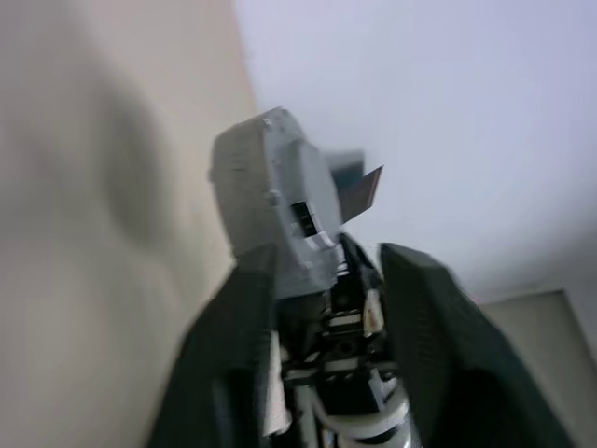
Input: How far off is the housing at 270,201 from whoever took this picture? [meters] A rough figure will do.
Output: About 0.11 m.
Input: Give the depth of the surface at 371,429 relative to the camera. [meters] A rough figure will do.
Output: About 0.20 m.
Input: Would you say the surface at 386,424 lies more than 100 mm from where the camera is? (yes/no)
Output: Yes.
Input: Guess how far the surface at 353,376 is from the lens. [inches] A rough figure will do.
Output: About 8 in.
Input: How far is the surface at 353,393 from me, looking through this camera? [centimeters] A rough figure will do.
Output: About 20 cm.
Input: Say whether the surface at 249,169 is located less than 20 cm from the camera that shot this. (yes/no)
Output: Yes.
